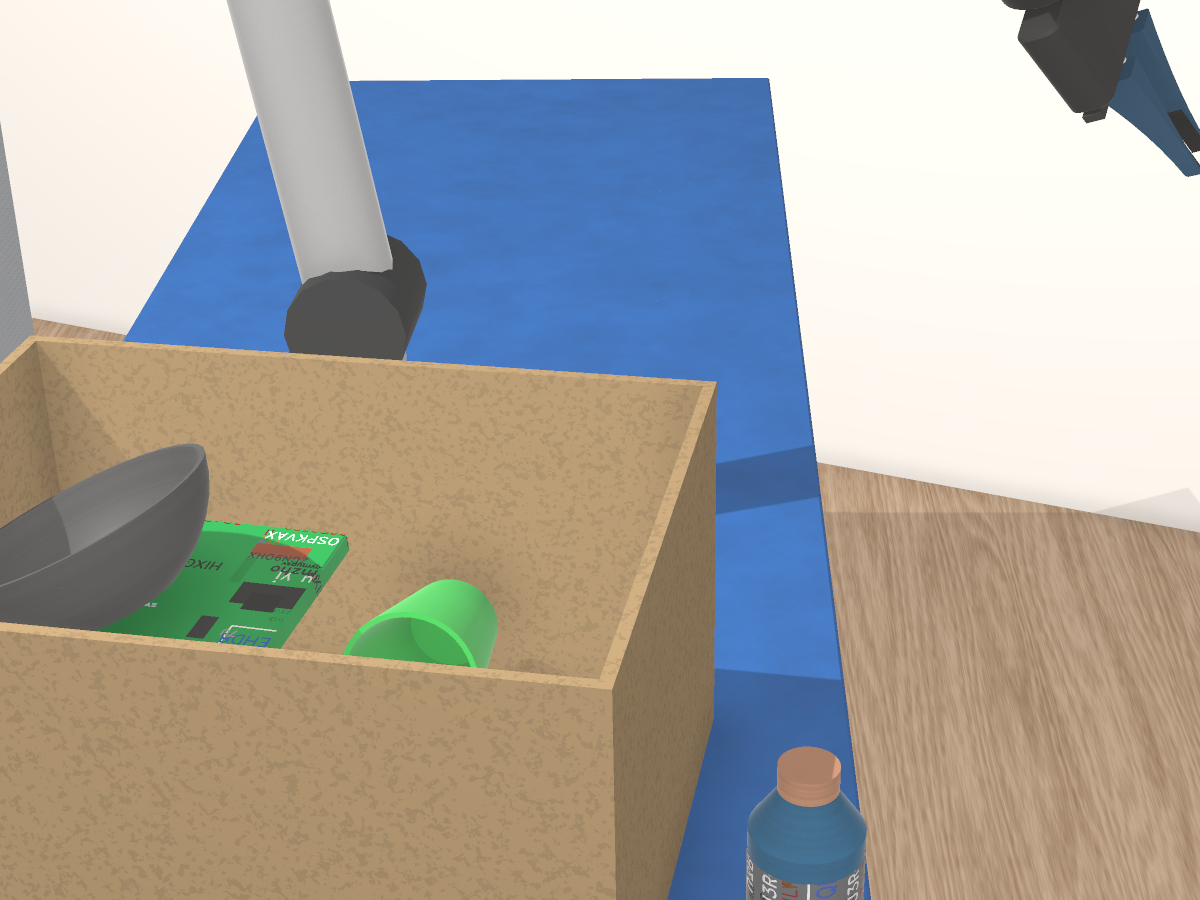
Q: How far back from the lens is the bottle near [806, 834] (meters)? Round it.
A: 1.0
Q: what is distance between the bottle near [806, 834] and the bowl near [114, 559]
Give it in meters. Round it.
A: 0.4
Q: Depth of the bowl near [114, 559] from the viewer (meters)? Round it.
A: 1.0
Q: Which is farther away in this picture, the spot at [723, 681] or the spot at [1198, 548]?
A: spot at [1198, 548]
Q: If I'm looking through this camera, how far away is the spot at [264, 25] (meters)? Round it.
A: 1.2
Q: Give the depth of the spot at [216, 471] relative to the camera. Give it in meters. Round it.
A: 1.2
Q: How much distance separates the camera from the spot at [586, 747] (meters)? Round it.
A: 0.9
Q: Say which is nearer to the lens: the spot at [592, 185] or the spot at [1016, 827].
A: spot at [592, 185]
